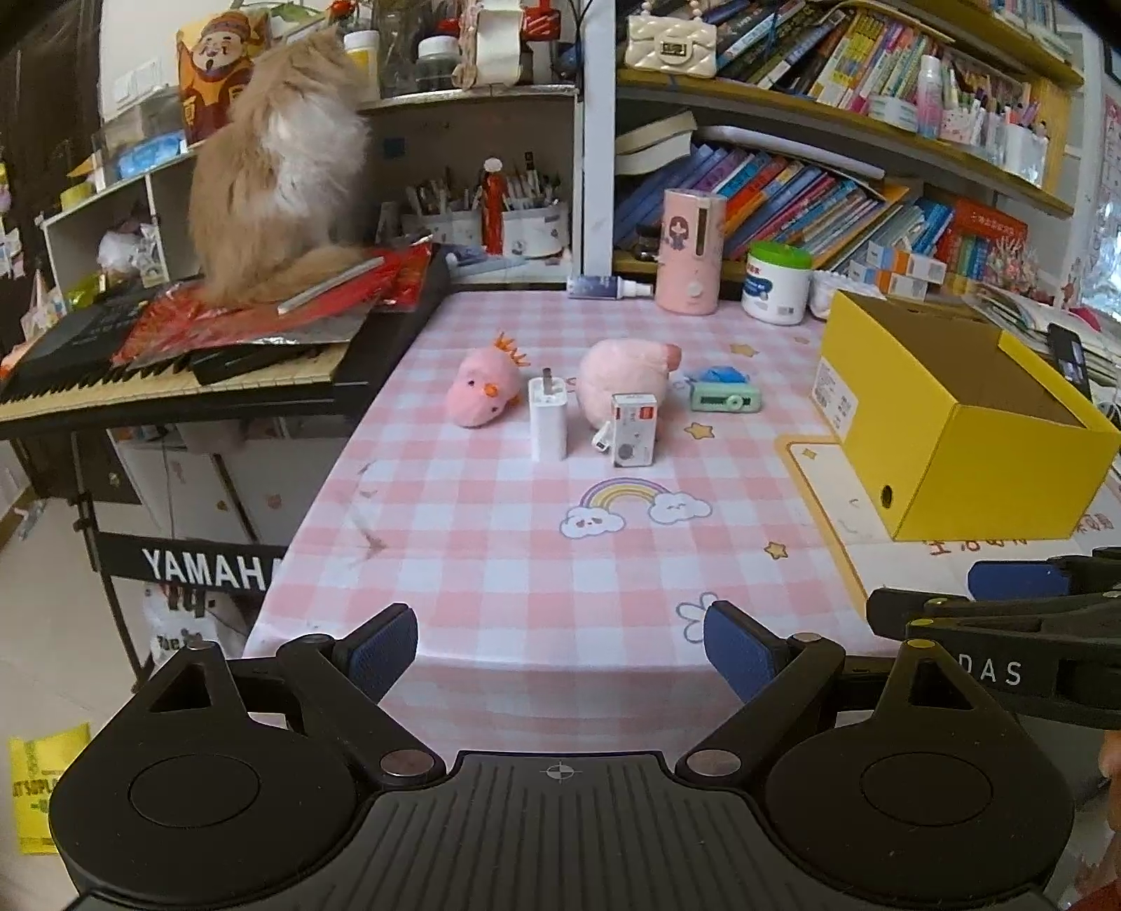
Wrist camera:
Can you tell me which is farther away, the keyboard piano or the spray bottle?
the spray bottle
how far between the keyboard piano at pixel (x=176, y=379) and the fluffy cat at pixel (x=281, y=169)
A rough figure will do. Spell it out.
two hundred ninety-eight millimetres
closer one? the pink humidifier / the white charger
the white charger
What's farther from the viewpoint: the small white box or the green gadget?
the green gadget
